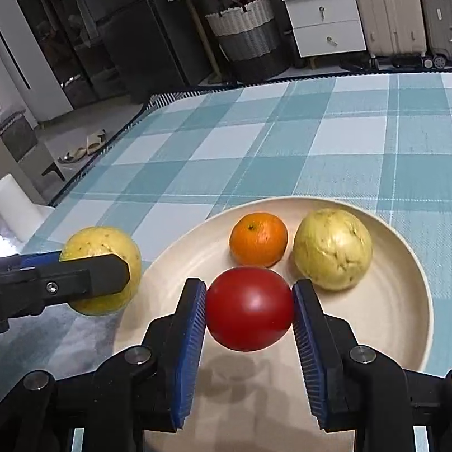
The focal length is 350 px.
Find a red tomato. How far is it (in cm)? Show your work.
Position in the image: (248, 300)
Edge pixels: (249, 267), (249, 351)
Size in the image = 351 − 267 = 84 px
True size ≈ 2.8 cm
Depth = focal length × true size ÷ size in the image = 350 × 2.8 ÷ 84 = 11.7 cm
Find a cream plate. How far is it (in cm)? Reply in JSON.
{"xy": [252, 427], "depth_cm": 15.8}
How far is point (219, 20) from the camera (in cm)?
155.8
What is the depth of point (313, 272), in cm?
19.0
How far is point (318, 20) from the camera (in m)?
1.422
